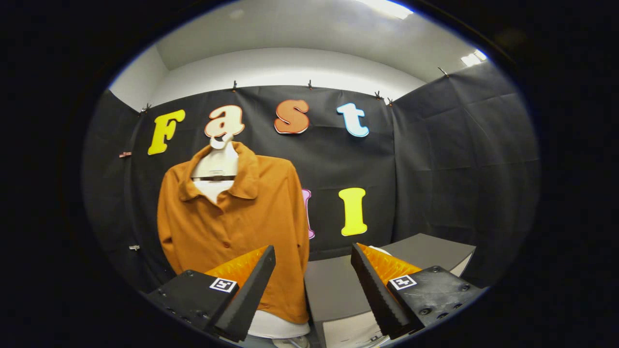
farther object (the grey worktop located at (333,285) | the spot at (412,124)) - the spot at (412,124)
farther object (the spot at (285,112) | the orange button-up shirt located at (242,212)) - the spot at (285,112)
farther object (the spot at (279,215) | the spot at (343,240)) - the spot at (343,240)
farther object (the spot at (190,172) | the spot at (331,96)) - the spot at (331,96)
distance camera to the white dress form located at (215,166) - 349 mm
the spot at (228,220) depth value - 317 mm
